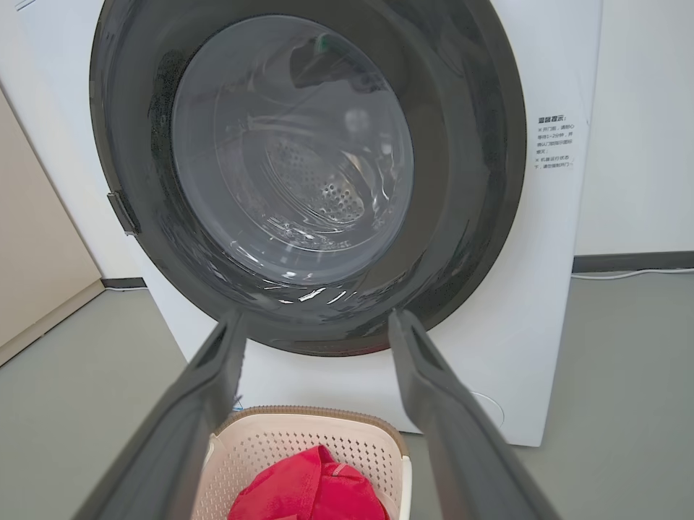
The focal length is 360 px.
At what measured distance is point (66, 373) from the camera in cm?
98.4

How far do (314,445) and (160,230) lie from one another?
0.403m

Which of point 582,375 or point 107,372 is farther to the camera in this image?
point 107,372

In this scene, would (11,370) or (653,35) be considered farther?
(11,370)

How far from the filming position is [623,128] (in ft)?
2.902

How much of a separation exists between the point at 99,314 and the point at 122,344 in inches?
13.77

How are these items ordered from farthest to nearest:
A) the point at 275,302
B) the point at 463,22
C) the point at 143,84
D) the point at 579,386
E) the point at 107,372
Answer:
the point at 107,372 → the point at 579,386 → the point at 275,302 → the point at 143,84 → the point at 463,22

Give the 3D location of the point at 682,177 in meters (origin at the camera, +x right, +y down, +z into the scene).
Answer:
(0.794, -0.196, 0.904)

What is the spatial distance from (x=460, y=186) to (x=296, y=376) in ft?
1.329

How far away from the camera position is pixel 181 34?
1.169ft

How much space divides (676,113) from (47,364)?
6.106ft

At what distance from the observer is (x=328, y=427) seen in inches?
20.30

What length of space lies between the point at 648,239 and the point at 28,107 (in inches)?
77.47

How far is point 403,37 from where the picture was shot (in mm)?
306

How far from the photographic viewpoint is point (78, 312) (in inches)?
53.97

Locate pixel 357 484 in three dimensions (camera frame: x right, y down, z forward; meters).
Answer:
(0.015, 0.322, 0.486)

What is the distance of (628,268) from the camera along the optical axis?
102.0 cm

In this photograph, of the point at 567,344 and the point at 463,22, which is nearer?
the point at 463,22

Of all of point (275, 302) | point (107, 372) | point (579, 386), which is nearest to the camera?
point (275, 302)

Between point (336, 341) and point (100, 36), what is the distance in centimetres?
43.8

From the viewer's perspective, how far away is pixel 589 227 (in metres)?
1.003

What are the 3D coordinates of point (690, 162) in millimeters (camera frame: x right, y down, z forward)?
(798, -227, 885)

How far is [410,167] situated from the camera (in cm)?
37.9
